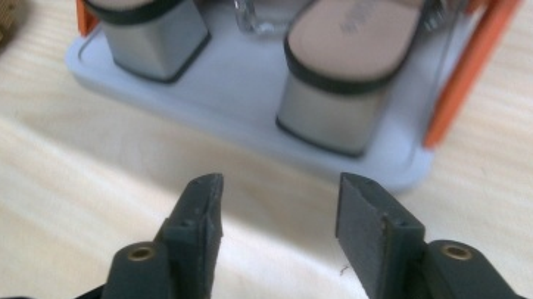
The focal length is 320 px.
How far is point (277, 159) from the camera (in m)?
0.18
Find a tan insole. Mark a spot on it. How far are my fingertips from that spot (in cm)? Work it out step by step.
Where the fingertips would meet: at (276, 195), depth ≈ 11.2 cm
Tan insole: at (349, 34), depth ≈ 12.6 cm
Ahead = object depth - fingertip depth = 12.6 - 11.2 = 1.4 cm
Right of the fingertips ≈ 3.0 cm
Down from the fingertips ≈ -6.3 cm
Straight-line distance = √(ahead² + right² + down²) = √(1.4² + 3.0² + (-6.3)²) = 7.1 cm
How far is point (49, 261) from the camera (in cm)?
16.8
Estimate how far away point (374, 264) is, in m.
0.08
